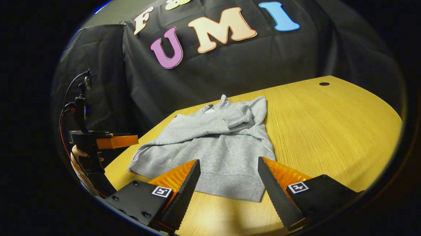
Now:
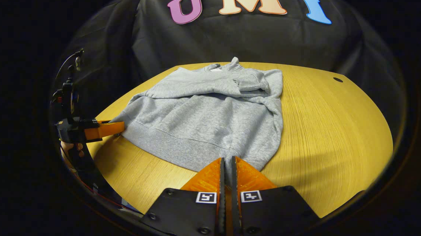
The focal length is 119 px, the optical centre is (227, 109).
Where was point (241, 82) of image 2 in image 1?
[228, 121]
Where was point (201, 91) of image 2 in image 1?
[199, 134]
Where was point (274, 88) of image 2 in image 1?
[258, 116]
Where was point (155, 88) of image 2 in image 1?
[161, 137]
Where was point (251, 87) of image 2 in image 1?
[236, 123]
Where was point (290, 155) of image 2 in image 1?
hidden
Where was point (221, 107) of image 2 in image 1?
[216, 146]
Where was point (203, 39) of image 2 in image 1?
[192, 81]
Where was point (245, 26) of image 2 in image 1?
[225, 59]
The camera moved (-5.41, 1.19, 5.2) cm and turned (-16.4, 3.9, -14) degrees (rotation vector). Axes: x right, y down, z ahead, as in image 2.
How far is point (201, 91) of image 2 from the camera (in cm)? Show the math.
Match in image 1: (199, 134)
Lens distortion: too large to triangulate
Estimated depth ≈ 28.8 cm
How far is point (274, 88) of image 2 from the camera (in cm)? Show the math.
Match in image 1: (258, 116)
Lens distortion: too large to triangulate
Estimated depth ≈ 29.8 cm
